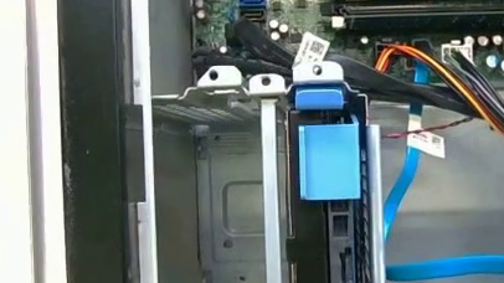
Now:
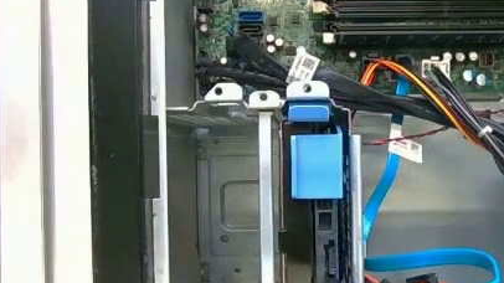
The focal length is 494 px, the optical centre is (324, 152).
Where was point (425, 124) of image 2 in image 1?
[446, 115]
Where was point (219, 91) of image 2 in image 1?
[214, 75]
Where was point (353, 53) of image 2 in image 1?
[365, 39]
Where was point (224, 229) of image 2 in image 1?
[227, 233]
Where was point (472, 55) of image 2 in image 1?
[496, 38]
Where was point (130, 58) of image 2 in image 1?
[108, 37]
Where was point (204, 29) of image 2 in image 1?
[201, 15]
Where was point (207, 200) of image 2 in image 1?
[209, 202]
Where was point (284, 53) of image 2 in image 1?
[290, 41]
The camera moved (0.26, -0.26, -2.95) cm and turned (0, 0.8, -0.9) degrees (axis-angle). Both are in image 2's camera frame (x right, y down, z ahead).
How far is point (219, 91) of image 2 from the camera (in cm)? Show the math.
Same point in image 1: (214, 75)
Lens distortion: small
Corrected for the turn = (214, 75) rotated by (0, -0.8, 0.9) degrees = (208, 73)
Shift in y = 73 − 91 = -18 px
Pixels from centre = 73 − 152 = -79 px
Depth = (focal length × move down − pixels from centre × move ahead) ÷ shift = (494 × (-0.26) − (-79) × (-2.95)) ÷ (-18) = (-128.44 − 233.05) ÷ (-18) = -361.49 ÷ (-18) = 20.1 cm
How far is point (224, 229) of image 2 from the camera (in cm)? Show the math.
Same point in image 1: (227, 233)
Lens distortion: small
Corrected for the turn = (227, 233) rotated by (0, -0.8, 0.9) degrees = (219, 232)
Shift in x = 219 − 224 = -5 px, too small to triangulate
Depth by eye ≈ 35.3 cm
